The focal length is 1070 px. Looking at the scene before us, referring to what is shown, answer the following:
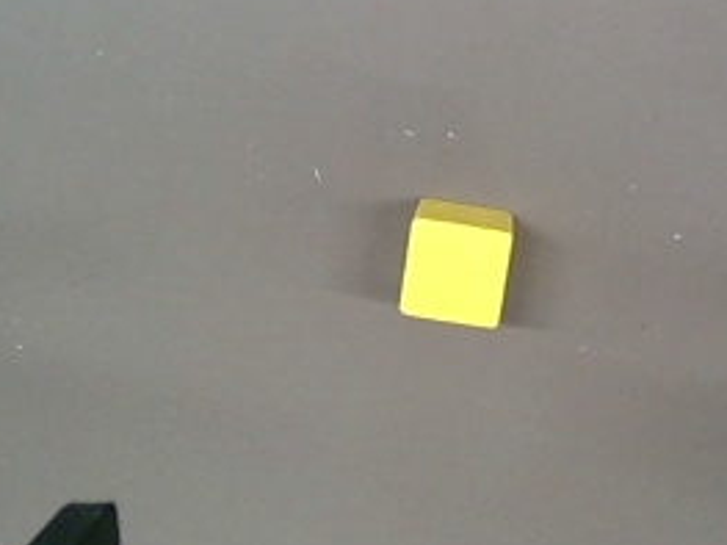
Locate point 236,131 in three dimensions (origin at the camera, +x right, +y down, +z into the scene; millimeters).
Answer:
(-66, -76, 578)

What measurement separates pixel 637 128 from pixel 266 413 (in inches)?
10.13

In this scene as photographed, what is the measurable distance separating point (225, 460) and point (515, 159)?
0.775 feet

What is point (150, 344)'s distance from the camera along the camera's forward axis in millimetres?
618

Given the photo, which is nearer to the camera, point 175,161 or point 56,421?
point 175,161

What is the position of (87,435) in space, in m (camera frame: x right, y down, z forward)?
(-0.151, 0.089, 0.639)

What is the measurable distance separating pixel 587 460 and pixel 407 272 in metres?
0.160

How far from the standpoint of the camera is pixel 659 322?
569 mm

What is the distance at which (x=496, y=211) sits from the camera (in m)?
0.564

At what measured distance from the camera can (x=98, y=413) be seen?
63.4cm

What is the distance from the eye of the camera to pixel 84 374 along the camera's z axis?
2.065ft

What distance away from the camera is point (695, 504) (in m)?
0.593

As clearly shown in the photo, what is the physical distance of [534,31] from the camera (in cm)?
53.8

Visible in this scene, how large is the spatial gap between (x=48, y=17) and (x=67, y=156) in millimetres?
74

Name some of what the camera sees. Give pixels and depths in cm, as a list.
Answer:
- block (457, 261): 52.6 cm

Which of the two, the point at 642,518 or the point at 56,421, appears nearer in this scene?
the point at 642,518

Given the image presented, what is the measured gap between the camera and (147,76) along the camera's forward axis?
0.578m
